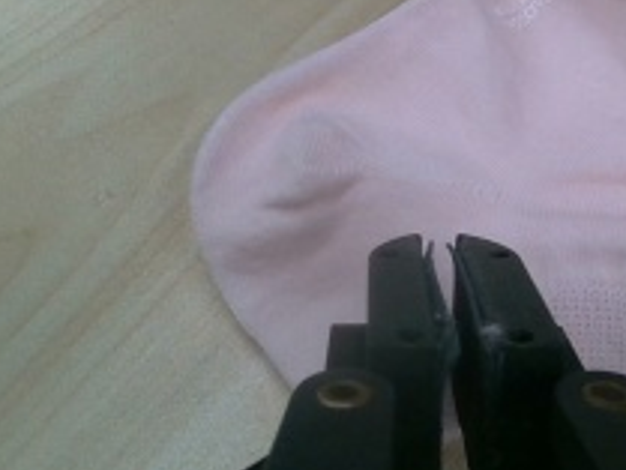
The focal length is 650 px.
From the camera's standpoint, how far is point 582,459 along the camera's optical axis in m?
0.058

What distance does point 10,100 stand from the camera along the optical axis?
0.144 meters

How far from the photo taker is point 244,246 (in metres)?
0.107

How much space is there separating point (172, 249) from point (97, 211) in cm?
1.7

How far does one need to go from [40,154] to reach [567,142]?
0.105 meters

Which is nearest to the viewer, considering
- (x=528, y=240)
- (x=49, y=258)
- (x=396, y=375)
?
(x=396, y=375)

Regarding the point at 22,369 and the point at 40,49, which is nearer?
the point at 22,369

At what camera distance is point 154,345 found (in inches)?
4.72

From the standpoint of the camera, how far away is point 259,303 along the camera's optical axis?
10.7 centimetres

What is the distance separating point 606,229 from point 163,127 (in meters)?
0.090

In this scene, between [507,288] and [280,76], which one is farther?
[280,76]

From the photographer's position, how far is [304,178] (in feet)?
0.352

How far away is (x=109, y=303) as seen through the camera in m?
0.124

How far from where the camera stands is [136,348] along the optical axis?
120mm

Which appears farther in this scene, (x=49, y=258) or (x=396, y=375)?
(x=49, y=258)

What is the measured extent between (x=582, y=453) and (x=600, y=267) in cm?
4.8

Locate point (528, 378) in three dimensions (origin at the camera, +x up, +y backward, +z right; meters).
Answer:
(-0.016, -0.070, 0.024)

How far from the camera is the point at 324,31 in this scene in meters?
0.150

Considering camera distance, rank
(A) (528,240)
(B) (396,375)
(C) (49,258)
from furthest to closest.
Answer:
(C) (49,258), (A) (528,240), (B) (396,375)

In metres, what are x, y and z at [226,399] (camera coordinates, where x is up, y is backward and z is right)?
(-0.029, -0.115, -0.015)

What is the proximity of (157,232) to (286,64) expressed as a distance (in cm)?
4.7

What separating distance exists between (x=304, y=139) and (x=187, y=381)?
0.155 ft

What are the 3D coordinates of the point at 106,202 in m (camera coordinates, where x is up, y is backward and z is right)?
(0.006, -0.133, -0.040)
